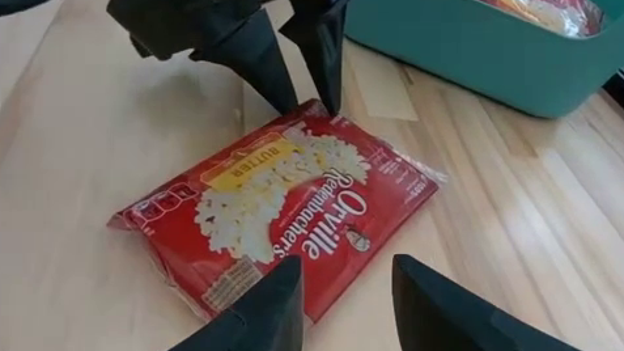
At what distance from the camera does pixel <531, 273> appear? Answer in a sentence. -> In camera coordinates, pixel <531, 273> has a depth of 24.2 centimetres.
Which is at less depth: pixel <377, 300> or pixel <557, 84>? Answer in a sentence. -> The nearer to the camera, of pixel <377, 300> and pixel <557, 84>, is pixel <377, 300>.
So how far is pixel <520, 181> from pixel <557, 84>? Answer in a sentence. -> The real-world distance between pixel <520, 181> and pixel <557, 84> is approximately 9.6 centimetres.
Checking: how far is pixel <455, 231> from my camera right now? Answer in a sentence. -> Pixel <455, 231> lies at roughly 25.2 centimetres from the camera.
